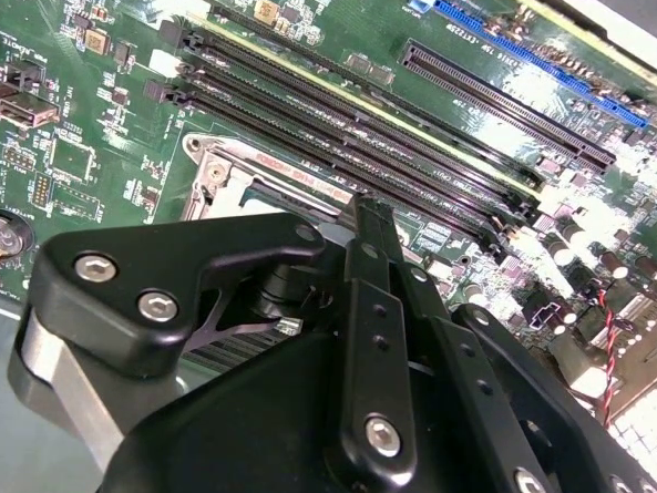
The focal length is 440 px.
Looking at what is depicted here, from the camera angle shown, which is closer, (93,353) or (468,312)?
(93,353)

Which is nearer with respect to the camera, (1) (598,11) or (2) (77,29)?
(1) (598,11)

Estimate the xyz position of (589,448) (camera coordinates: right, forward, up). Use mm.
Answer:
(53, 87, -41)

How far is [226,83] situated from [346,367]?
12.5 cm

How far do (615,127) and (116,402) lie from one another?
18.7 cm

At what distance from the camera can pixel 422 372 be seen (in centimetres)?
9.3

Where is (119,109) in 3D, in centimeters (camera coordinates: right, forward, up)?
(-8.2, 17.2, 5.4)

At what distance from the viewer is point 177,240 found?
0.091m

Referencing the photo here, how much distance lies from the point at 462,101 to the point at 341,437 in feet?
0.454

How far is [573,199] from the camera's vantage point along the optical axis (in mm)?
180

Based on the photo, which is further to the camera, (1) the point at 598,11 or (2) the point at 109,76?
(2) the point at 109,76

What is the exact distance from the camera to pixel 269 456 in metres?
0.061

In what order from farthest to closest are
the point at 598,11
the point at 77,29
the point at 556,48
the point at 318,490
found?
1. the point at 77,29
2. the point at 556,48
3. the point at 598,11
4. the point at 318,490

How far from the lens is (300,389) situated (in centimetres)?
7.5

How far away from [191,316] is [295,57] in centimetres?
11.5

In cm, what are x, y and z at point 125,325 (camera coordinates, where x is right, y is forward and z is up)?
(-3.2, 6.8, -1.2)

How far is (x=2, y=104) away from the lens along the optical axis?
16.0 cm

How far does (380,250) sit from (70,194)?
0.476 feet

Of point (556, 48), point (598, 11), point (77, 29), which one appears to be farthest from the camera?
point (77, 29)

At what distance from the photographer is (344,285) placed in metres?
0.103

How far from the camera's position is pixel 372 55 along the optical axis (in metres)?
0.158

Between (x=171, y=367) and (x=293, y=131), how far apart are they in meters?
0.116

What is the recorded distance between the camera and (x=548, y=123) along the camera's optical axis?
0.156 m
